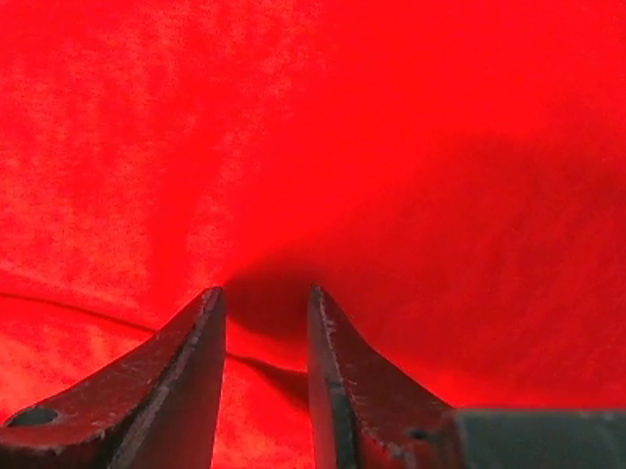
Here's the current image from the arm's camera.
the red cloth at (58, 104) distance (gripper tips) (mm):
67
